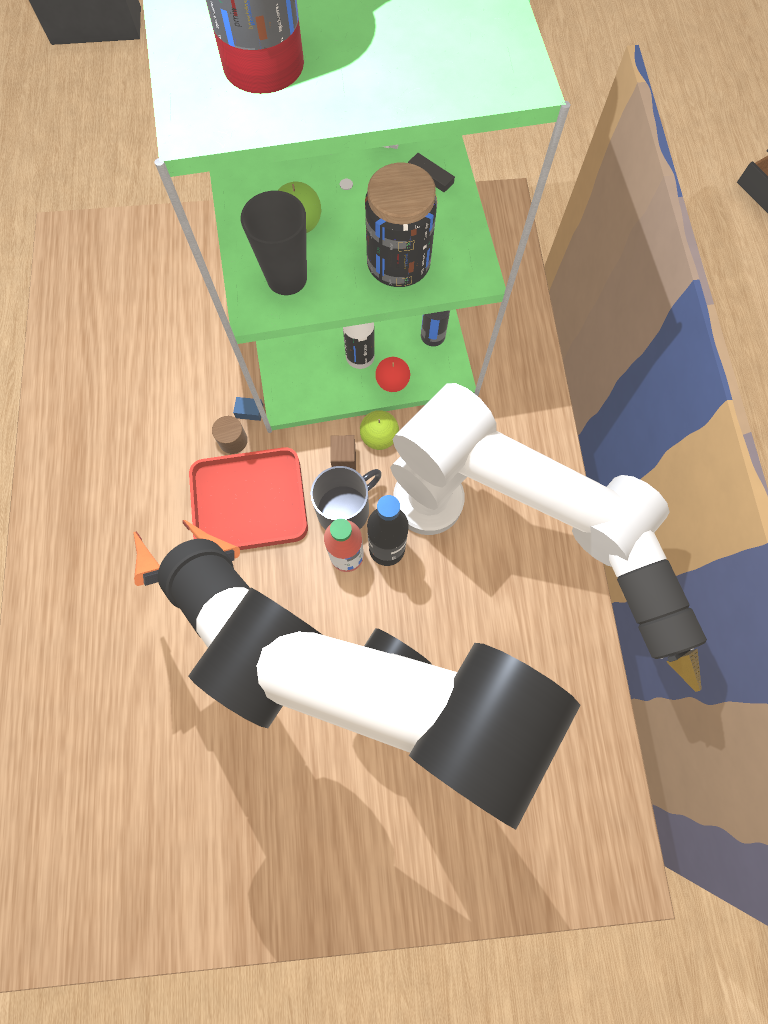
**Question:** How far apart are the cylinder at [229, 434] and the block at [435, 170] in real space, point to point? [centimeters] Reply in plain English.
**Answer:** Somewhere around 50.8 centimetres.

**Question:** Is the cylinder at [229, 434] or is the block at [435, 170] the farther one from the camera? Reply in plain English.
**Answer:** The cylinder is the farther one.

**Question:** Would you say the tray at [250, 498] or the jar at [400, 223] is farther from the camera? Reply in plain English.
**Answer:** The tray, I'd say.

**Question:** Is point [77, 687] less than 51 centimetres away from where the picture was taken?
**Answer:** Nope.

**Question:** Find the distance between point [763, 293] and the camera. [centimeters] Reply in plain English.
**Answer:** Roughly 198.6 centimetres from the viewpoint.

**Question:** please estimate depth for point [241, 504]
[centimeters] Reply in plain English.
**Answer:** Maybe 104.2 centimetres.

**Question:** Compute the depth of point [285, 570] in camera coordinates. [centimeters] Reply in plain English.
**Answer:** About 101.2 centimetres from the camera.

